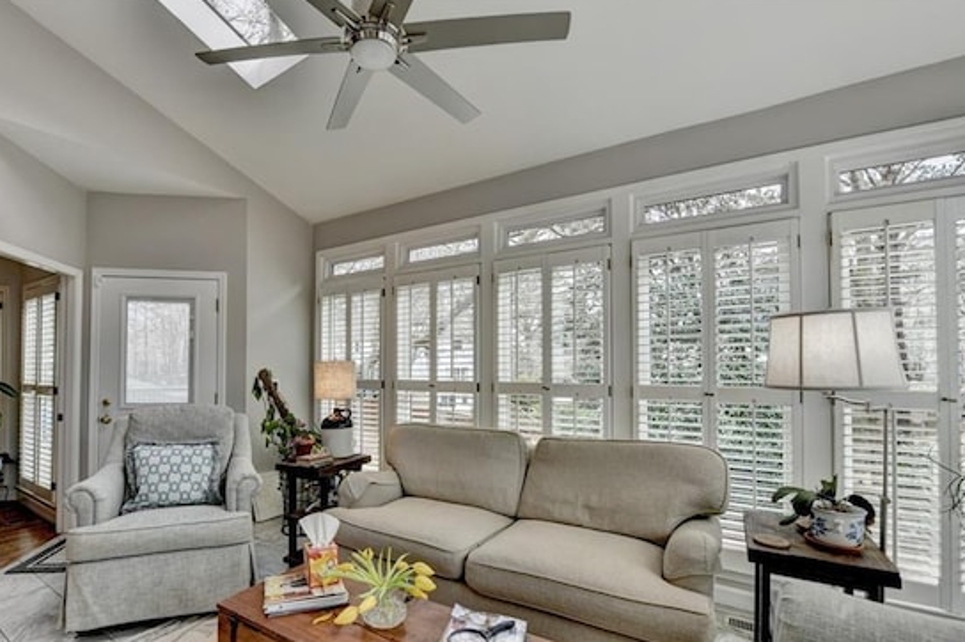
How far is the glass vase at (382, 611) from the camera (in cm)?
160.1
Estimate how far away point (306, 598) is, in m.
1.748
